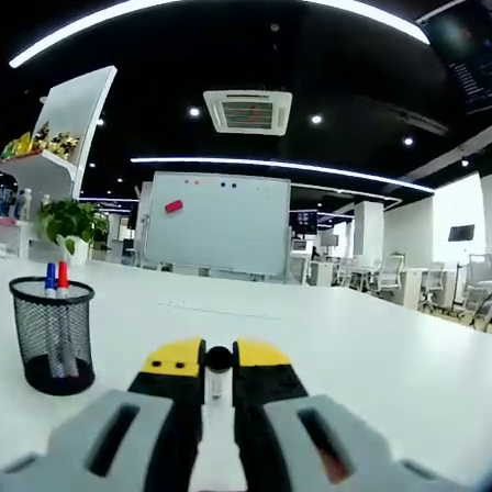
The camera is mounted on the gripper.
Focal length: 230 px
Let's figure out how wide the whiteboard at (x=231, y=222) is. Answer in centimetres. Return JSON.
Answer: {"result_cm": 58.7}
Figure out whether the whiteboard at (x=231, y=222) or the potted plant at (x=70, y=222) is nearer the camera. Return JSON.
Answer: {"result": "potted plant"}
